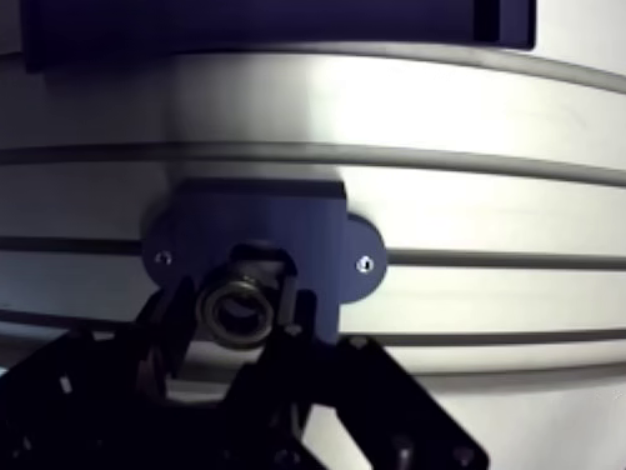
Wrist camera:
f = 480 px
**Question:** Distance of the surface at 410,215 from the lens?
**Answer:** ~22.5 centimetres

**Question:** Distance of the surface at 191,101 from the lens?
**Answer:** ~20.4 centimetres

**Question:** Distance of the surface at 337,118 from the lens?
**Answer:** ~20.7 centimetres

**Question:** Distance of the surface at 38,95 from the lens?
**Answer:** ~20.0 centimetres

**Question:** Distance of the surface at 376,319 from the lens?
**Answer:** ~24.8 centimetres

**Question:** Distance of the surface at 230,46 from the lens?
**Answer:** ~19.4 centimetres

